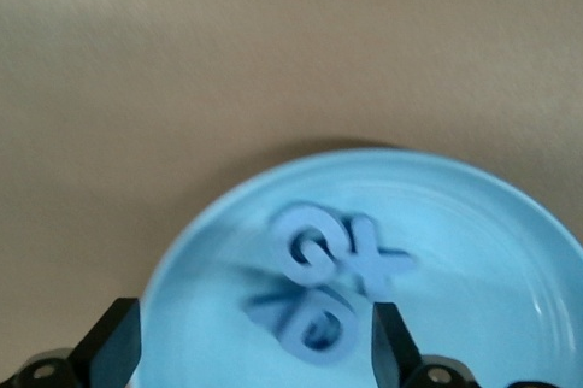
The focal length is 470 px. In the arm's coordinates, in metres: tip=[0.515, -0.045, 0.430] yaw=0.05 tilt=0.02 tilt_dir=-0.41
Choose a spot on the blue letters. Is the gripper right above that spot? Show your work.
Blue letters: pixel (324, 281)
Spot straight below the gripper: (261, 281)
Error right in the picture ≈ 0.028 m
Error up in the picture ≈ 0.002 m
Picture right, in the arm's axes = (cos(yaw), sin(yaw)) = (cos(0.05), sin(0.05)) = (0.999, 0.050)
Picture up, in the arm's axes = (-sin(yaw), cos(yaw)) = (-0.050, 0.999)
Move = error right × picture right + error up × picture up = 0.028 × (0.999, 0.050) + 0.002 × (-0.050, 0.999) = (0.028, 0.003) m
Goal = tip + move = (0.515, -0.045) + (0.028, 0.003) = (0.543, -0.042) m
Distance to move = √(0.028² + 0.003²) = 0.028 m
Lined up (within 0.02 m)? 0.028 ≥ 0.02, so no
